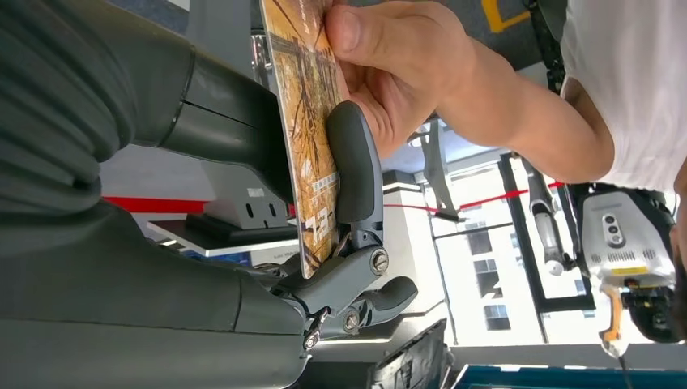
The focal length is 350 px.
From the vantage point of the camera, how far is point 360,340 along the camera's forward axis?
18.298 ft

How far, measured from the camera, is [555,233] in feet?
5.562

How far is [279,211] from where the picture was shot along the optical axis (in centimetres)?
121.9

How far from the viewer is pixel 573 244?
5.430ft

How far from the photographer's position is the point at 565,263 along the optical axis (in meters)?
1.669

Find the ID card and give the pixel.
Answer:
(308,138)
